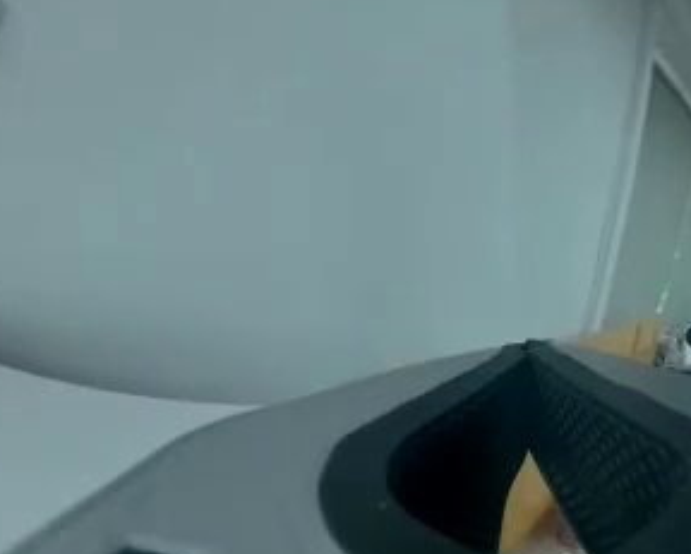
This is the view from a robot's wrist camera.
What is the distance between the camera and point <653, 109>? [centimeters] Reply in plain English. Point <653, 109> appears at a camera distance of 149.3 centimeters.
Quick one: depth of point <310, 305>? [centimeters] Reply in plain English. The z-distance from the camera to point <310, 305> is 86.7 centimeters.
camera to point <533, 226> distance pls
[centimeters] Reply in plain English. Seen from the camera, point <533, 226> lies at a depth of 107.7 centimeters.
Could you estimate how far point <687, 17> is from the camera? [centimeters] Reply in plain English. Judging by eye, point <687, 17> is 93.2 centimeters from the camera.
Along the optical axis, what's the offset from point <476, 13> to point <466, 308>? [centimeters] Reply in plain English. The camera's distance to point <466, 308> is greater than its distance to point <476, 13> by 31.8 centimeters.
